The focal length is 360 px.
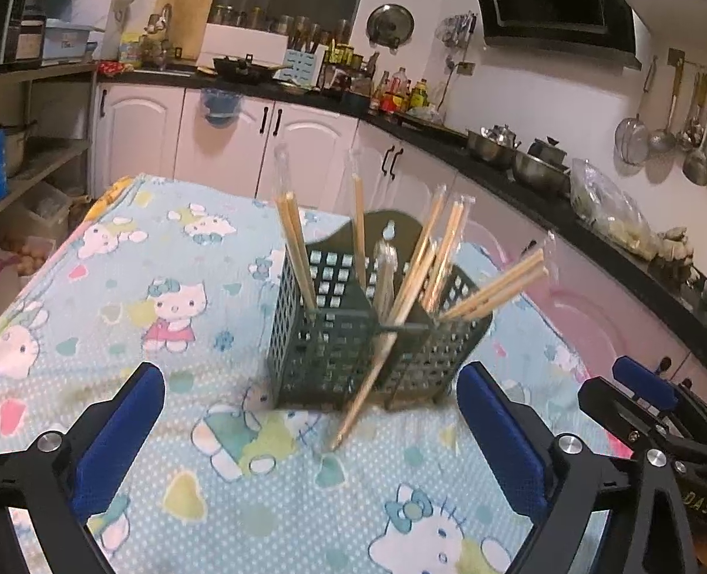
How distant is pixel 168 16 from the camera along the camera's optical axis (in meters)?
1.269

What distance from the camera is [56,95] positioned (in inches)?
39.70

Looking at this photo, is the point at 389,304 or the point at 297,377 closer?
the point at 389,304

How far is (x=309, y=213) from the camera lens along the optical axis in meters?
0.675

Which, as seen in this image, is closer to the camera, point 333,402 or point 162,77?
point 333,402

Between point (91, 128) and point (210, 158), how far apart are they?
58.8cm

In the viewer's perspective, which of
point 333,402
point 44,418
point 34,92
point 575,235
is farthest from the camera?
point 34,92

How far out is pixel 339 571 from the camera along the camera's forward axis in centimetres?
18.5

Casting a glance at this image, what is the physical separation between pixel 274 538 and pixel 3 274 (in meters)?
0.931

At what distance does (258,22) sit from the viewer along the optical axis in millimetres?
1633

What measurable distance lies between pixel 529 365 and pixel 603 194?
397mm

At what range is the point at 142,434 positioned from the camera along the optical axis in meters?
0.086

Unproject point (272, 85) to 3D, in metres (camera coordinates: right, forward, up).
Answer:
(-0.361, 1.486, 0.950)

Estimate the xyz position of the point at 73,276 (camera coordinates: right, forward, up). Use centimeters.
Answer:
(-31.5, 32.0, 0.9)

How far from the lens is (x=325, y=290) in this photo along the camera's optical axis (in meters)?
0.324

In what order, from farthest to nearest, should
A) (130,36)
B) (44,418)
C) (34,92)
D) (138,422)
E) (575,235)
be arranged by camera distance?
(130,36), (34,92), (575,235), (44,418), (138,422)

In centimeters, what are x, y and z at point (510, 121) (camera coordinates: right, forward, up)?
(73.3, 140.9, 72.7)

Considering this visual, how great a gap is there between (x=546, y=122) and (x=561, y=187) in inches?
28.47

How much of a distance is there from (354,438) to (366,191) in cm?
139.6

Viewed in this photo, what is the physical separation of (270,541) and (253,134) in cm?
158.9

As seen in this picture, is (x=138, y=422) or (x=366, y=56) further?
(x=366, y=56)

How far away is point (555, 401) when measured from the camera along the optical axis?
39.3 centimetres

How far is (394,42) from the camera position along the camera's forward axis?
1853mm
